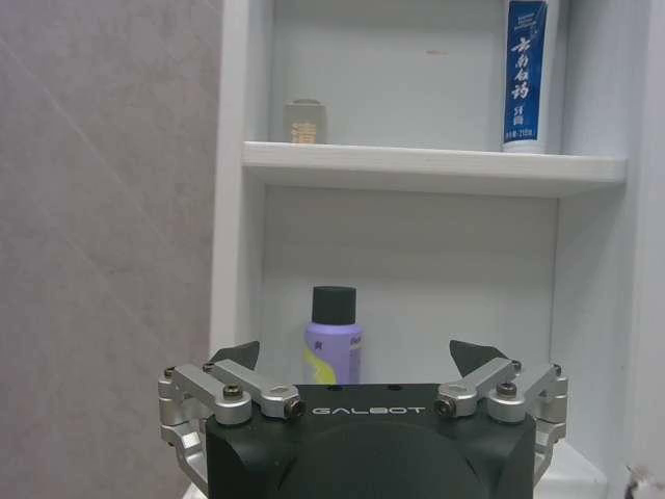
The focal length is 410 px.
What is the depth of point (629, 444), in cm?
25.9
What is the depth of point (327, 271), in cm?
37.7
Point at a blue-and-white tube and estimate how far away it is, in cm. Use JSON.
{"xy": [532, 21], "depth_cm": 33.3}
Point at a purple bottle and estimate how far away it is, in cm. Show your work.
Pixel: (334, 335)
Edges: (304, 333), (361, 336)
Size in pixels = sqrt((361 - 304)**2 + (336 - 333)**2) = 57 px
True size ~ 4.3 cm
Distance from the camera = focal length * true size / size in pixels = 410 * 4.3 / 57 = 30.9 cm
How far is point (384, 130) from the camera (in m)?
0.37
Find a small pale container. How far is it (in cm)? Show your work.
Pixel: (303, 113)
Edges: (284, 121), (325, 121)
Size in pixels = 325 - 284 = 41 px
True size ~ 3.2 cm
Distance from the camera = focal length * true size / size in pixels = 410 * 3.2 / 41 = 32.0 cm
